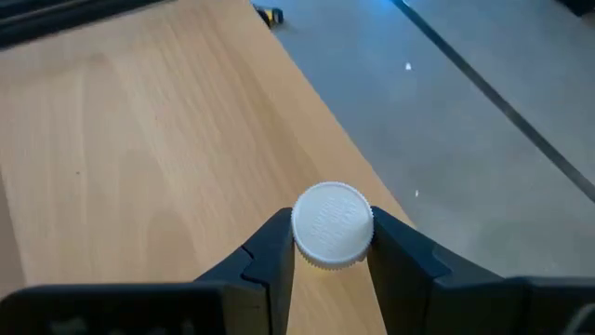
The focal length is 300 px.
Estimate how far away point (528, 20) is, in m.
1.833
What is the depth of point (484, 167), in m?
1.364
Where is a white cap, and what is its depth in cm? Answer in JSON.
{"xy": [332, 224], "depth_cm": 9.2}
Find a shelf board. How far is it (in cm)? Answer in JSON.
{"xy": [139, 140], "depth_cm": 19.2}
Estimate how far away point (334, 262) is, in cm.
8.9
